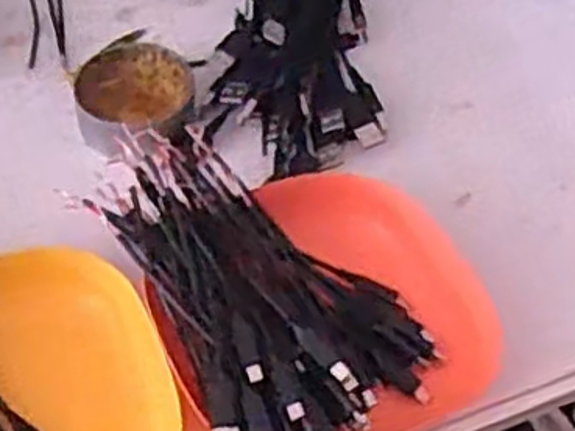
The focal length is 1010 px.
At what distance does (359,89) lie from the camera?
0.557 metres

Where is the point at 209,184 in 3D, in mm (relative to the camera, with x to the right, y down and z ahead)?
(-37, -15, 473)

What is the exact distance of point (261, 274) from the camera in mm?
449

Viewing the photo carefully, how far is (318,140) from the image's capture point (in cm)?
53.4

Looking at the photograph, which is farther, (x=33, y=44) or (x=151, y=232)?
(x=33, y=44)

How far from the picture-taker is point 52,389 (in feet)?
1.415

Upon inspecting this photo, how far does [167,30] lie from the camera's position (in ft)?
1.960

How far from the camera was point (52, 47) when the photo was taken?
22.90 inches

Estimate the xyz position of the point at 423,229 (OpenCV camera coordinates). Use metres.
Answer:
(0.061, 0.007, 0.476)

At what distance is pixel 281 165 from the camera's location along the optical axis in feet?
1.731

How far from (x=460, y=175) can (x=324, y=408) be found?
0.575 feet

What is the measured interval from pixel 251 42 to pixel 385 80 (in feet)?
0.251

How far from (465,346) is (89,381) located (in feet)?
0.542

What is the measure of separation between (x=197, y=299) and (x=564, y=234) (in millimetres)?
191

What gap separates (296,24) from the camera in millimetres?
563

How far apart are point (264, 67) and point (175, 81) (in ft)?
0.165

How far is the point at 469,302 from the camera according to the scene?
0.458m

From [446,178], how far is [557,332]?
100mm

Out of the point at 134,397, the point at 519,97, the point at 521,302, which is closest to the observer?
the point at 134,397

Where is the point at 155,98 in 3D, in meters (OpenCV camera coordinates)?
(-0.072, -0.064, 0.546)

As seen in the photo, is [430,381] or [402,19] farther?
[402,19]

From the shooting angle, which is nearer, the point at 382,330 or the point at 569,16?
the point at 382,330

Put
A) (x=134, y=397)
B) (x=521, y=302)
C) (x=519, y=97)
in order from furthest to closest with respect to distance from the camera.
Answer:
(x=519, y=97), (x=521, y=302), (x=134, y=397)
